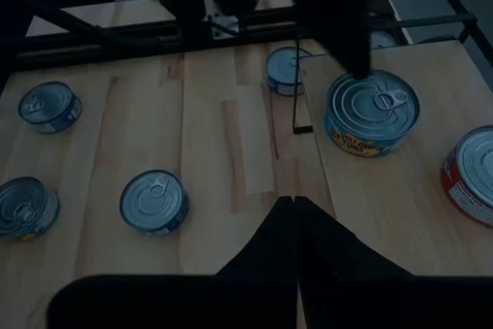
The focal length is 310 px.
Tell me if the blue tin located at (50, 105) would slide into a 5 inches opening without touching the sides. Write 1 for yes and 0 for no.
1
